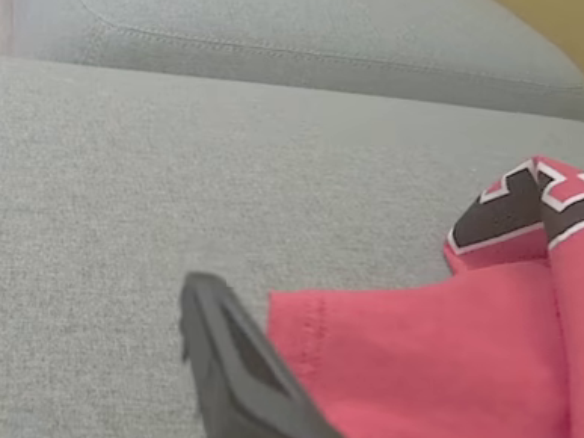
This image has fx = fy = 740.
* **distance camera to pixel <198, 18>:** 718 mm.
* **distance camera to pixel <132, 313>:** 264 mm.
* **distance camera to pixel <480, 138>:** 501 mm.
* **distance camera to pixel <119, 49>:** 685 mm.
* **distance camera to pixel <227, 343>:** 92 mm.
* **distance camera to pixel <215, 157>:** 380 mm.
